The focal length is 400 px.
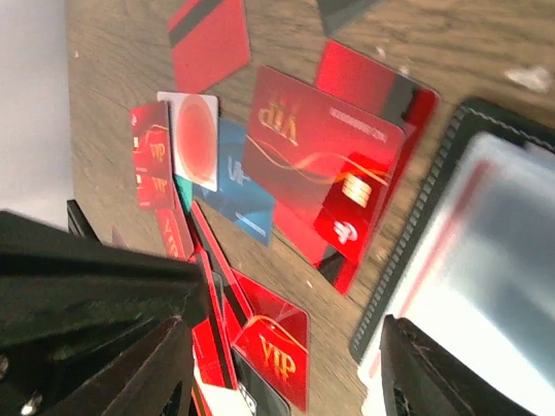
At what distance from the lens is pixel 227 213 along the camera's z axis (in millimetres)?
229

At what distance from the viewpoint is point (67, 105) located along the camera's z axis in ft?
1.914

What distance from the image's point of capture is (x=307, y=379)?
190 millimetres

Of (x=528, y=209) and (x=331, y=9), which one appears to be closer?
(x=528, y=209)

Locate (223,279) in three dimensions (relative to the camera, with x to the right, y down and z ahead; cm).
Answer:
(-3.2, 4.2, 23.9)

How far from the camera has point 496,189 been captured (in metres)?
0.096

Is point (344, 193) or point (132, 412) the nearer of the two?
point (132, 412)

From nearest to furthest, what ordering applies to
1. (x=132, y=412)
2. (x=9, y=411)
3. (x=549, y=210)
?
(x=132, y=412) → (x=549, y=210) → (x=9, y=411)

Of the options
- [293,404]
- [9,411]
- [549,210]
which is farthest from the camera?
[293,404]

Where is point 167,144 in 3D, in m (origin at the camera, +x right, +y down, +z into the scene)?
(-0.075, -0.043, 0.273)

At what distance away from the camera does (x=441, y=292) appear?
0.112 m

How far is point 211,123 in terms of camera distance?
0.744ft

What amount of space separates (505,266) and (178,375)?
0.267 feet

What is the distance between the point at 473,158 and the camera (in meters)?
0.101

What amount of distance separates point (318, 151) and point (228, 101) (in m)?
0.075

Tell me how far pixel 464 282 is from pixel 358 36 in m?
0.088

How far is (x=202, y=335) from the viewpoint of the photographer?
0.893ft

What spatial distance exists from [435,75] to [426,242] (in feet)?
0.162

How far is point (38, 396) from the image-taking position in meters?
0.132

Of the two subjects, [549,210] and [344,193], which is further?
[344,193]

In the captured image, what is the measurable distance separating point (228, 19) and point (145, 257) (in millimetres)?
129

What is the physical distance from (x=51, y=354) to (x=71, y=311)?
0.039 m

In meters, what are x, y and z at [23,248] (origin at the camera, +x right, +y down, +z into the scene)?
(-0.082, 0.013, 0.130)
